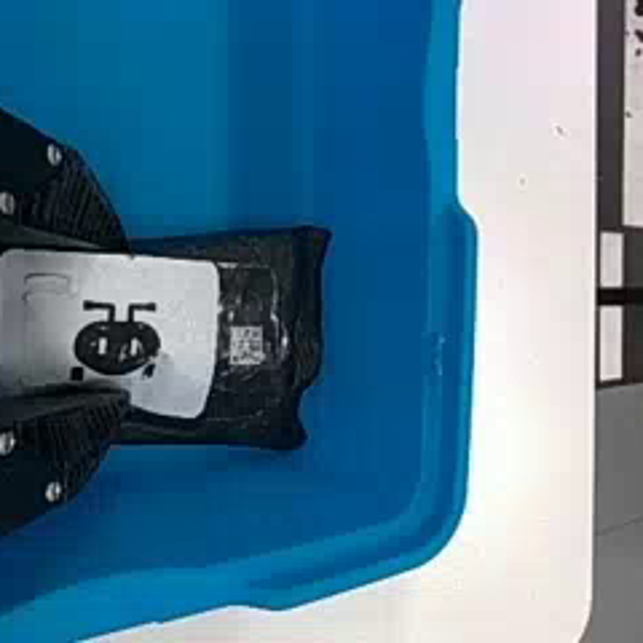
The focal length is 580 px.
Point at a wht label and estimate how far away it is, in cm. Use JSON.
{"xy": [108, 314], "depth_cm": 18.2}
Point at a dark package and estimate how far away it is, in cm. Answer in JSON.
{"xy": [183, 322], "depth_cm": 19.5}
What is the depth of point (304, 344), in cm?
22.5
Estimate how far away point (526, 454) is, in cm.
33.0
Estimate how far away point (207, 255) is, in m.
0.20
